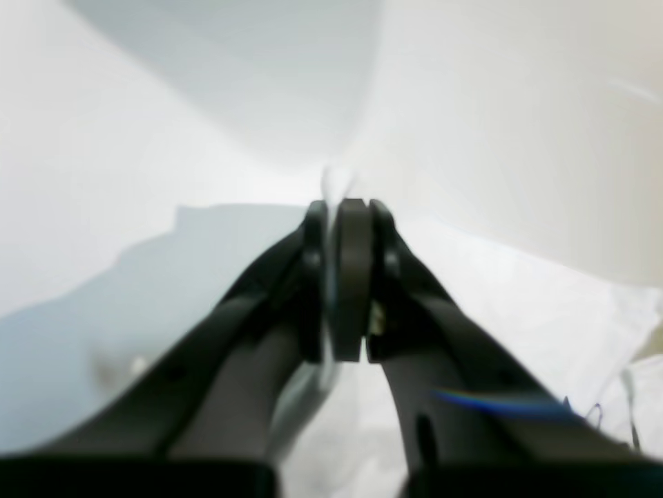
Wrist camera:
Measure how far pixel (161,196) and pixel (3,338) are from each other. (Unit: cm) -> 7.0
the camera and pixel (514,149) less than 37 cm apart? -> Yep
Find the depth of pixel (477,191). (Unit: cm) -> 23.3
